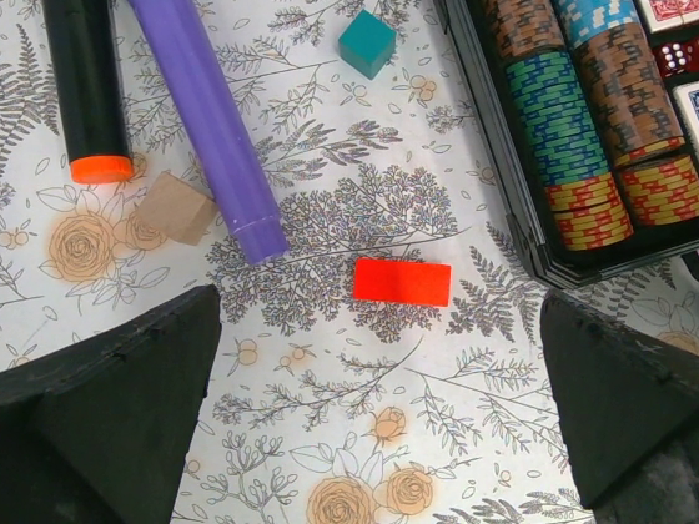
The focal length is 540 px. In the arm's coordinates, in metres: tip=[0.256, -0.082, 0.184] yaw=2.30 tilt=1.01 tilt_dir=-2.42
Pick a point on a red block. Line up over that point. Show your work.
Red block: at (393, 281)
Spot straight below the gripper: (375, 301)
Error right in the image ≈ 0.011 m
Error up in the image ≈ 0.012 m
Image right, in the arm's axes = (cos(yaw), sin(yaw)) = (cos(2.30), sin(2.30)) = (-0.666, 0.746)
Image up, in the arm's axes = (-sin(yaw), cos(yaw)) = (-0.746, -0.666)
Move = error right × image right + error up × image up = 0.011 × (-0.666, 0.746) + 0.012 × (-0.746, -0.666) = (-0.016, 0.000) m
Target = tip + move = (0.256, -0.082) + (-0.016, 0.000) = (0.240, -0.082) m
Length of the move = √((-0.016)² + 0.000²) = 0.016 m
Lined up before moving (within 0.02 m)? 0.016 < 0.02, so yes
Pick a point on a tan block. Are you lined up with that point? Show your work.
Tan block: at (176, 208)
Spot straight below the gripper: (375, 301)
Error right in the image ≈ -0.110 m
Error up in the image ≈ 0.051 m
Image right, in the arm's axes = (cos(yaw), sin(yaw)) = (cos(2.30), sin(2.30)) = (-0.666, 0.746)
Image up, in the arm's axes = (-sin(yaw), cos(yaw)) = (-0.746, -0.666)
Move = error right × image right + error up × image up = -0.110 × (-0.666, 0.746) + 0.051 × (-0.746, -0.666) = (0.035, -0.116) m
Target = tip + move = (0.256, -0.082) + (0.035, -0.116) = (0.291, -0.198) m
Length of the move = √(0.035² + (-0.116)²) = 0.121 m
Lined up (within 0.02 m)? 0.121 ≥ 0.02, so no
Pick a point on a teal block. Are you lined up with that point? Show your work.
Teal block: at (367, 40)
Spot straight below the gripper: (375, 301)
Error right in the image ≈ -0.005 m
Error up in the image ≈ 0.152 m
Image right, in the arm's axes = (cos(yaw), sin(yaw)) = (cos(2.30), sin(2.30)) = (-0.666, 0.746)
Image up, in the arm's axes = (-sin(yaw), cos(yaw)) = (-0.746, -0.666)
Move = error right × image right + error up × image up = -0.005 × (-0.666, 0.746) + 0.152 × (-0.746, -0.666) = (-0.110, -0.105) m
Target = tip + move = (0.256, -0.082) + (-0.110, -0.105) = (0.146, -0.187) m
Length of the move = √((-0.110)² + (-0.105)²) = 0.152 m
Lined up (within 0.02 m)? 0.152 ≥ 0.02, so no
